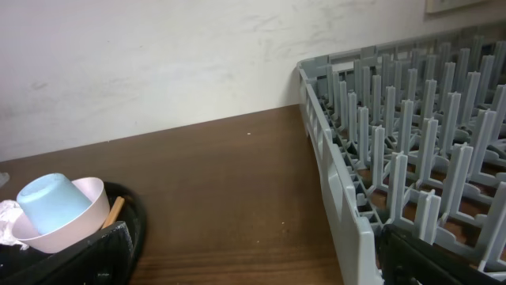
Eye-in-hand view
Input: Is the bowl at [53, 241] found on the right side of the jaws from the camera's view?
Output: no
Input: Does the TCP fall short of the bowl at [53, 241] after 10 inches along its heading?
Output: no
